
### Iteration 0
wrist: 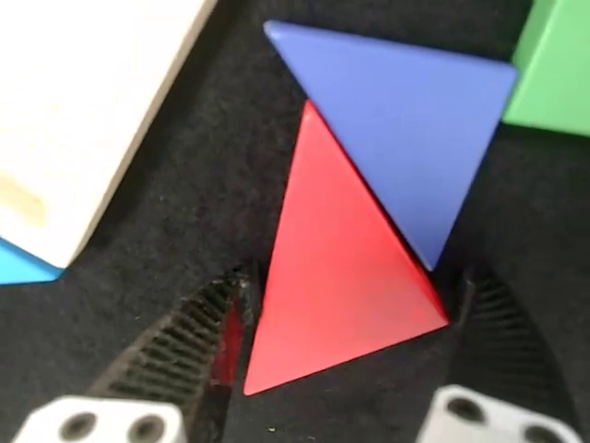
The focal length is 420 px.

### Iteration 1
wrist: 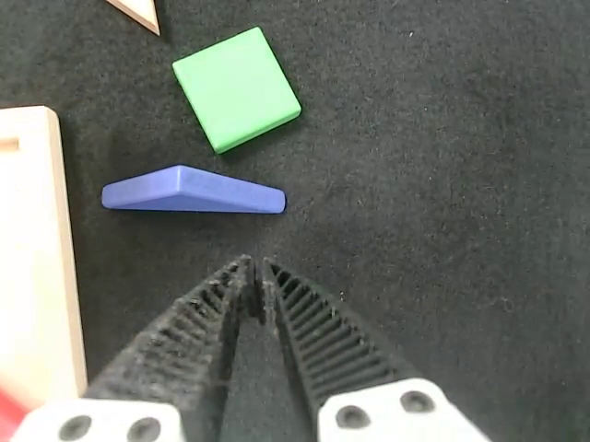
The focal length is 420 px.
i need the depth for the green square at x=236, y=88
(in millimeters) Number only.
156

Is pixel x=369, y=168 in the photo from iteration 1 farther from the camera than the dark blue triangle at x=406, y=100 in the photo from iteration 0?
Yes.

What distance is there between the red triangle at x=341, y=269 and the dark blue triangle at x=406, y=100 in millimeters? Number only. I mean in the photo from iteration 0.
46

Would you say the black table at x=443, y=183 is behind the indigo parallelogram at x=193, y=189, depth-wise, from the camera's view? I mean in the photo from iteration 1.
Yes.

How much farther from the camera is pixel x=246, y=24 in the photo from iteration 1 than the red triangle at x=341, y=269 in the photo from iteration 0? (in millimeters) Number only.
61

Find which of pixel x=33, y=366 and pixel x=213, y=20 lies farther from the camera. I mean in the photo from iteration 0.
pixel x=33, y=366

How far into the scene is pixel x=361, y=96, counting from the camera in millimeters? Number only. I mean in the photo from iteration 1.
171

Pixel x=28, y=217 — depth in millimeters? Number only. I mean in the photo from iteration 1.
154

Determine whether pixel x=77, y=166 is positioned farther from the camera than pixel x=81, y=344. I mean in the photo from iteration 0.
No.

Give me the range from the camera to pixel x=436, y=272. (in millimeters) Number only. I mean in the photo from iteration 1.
166

